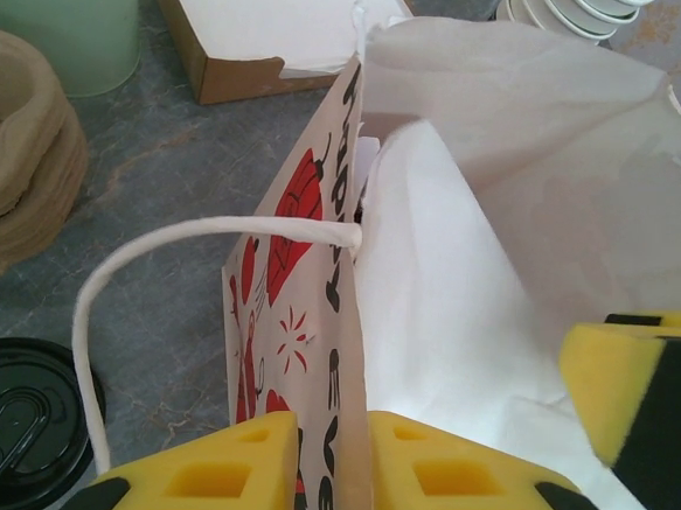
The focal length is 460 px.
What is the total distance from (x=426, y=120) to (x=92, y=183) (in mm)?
269

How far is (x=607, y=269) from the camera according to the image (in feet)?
0.579

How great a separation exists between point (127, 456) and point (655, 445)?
289 millimetres

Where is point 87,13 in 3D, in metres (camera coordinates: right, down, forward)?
(-0.157, -0.150, 0.278)

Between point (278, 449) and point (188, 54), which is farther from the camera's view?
point (188, 54)

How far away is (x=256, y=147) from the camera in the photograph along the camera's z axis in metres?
0.387

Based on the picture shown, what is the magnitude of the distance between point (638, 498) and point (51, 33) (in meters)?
0.363

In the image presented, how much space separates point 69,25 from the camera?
280 mm

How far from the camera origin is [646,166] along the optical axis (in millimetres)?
160

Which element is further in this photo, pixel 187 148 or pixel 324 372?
pixel 187 148

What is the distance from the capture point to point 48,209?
244 mm

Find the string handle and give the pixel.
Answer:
(167,231)

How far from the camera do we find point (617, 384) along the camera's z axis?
0.373 ft

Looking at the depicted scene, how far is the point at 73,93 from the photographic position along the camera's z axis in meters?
0.337

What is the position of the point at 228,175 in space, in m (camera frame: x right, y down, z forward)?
(-0.091, -0.064, 0.370)

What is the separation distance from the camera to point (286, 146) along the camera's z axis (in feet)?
1.305

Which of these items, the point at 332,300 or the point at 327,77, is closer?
the point at 332,300

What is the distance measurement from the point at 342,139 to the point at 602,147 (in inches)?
4.41
